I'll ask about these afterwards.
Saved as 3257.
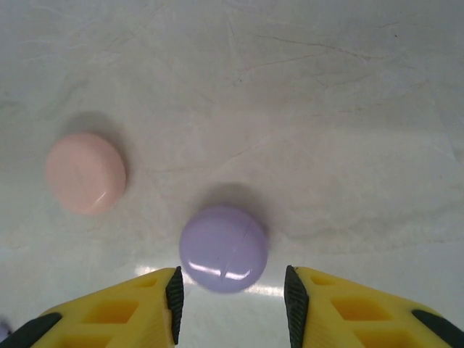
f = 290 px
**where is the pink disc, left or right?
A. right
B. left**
B. left

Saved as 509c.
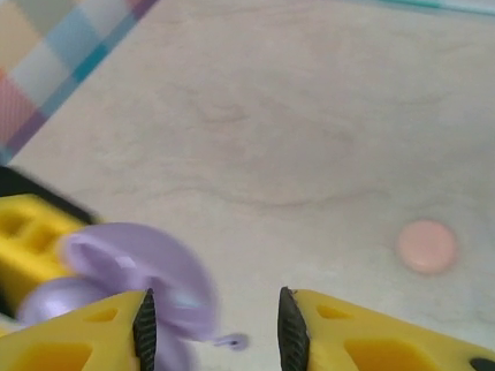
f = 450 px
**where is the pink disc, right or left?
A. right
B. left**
A. right

